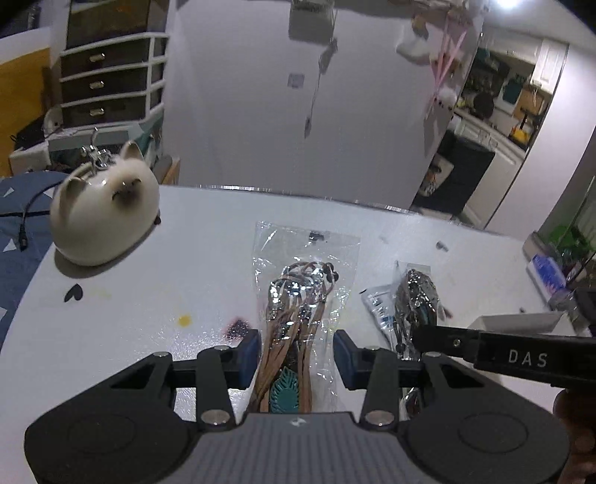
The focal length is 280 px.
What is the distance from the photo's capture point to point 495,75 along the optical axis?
1827 millimetres

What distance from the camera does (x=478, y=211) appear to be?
2016mm

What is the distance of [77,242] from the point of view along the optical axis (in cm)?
26.1

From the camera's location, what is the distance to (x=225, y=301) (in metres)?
0.318

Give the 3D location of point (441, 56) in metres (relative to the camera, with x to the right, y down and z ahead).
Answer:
(0.556, -0.832, 0.716)

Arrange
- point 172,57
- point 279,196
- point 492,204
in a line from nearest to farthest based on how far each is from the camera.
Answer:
point 279,196 → point 172,57 → point 492,204

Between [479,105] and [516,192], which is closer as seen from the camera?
[516,192]

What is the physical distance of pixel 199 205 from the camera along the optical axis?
43.1cm

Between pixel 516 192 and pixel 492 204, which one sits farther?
pixel 492 204

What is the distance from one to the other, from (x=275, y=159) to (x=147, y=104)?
55.9cm

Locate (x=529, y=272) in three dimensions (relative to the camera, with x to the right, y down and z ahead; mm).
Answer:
(594, 2, 527)

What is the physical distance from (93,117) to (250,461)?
990mm

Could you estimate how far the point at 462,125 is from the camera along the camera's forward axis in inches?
81.33

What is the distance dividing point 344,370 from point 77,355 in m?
0.286

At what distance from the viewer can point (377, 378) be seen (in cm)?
8.0

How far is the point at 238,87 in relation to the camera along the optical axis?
0.833 metres

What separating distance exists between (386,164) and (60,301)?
1213 millimetres

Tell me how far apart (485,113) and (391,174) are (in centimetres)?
224.9

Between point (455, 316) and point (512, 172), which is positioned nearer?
point (455, 316)

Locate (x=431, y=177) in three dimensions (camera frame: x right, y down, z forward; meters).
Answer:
(0.674, -0.475, 1.228)

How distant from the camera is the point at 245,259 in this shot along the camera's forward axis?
36.9 centimetres

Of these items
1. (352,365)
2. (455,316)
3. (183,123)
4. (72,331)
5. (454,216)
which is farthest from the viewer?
(454,216)

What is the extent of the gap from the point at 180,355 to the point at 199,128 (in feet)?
3.152
